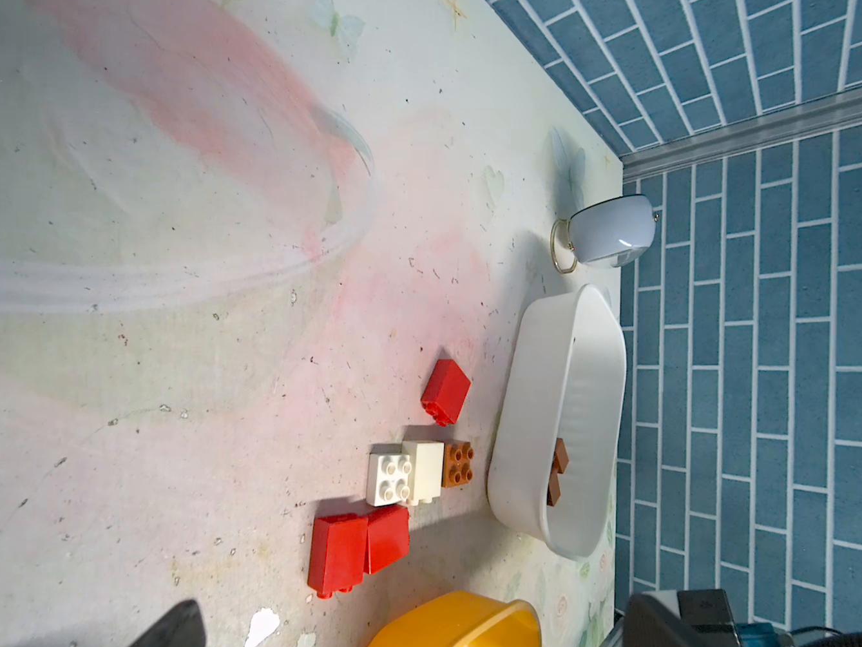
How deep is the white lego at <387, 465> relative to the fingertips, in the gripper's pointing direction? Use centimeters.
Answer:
17.5 centimeters
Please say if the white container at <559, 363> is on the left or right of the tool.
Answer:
right
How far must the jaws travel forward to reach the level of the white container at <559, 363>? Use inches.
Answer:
11.3 inches
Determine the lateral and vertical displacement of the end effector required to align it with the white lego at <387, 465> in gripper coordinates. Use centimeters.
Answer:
left: 1.5 centimeters / down: 10.3 centimeters
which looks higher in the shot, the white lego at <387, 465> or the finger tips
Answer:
the white lego at <387, 465>
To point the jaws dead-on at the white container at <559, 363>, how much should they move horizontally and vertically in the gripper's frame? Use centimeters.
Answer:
right: 13.7 centimeters / down: 8.8 centimeters
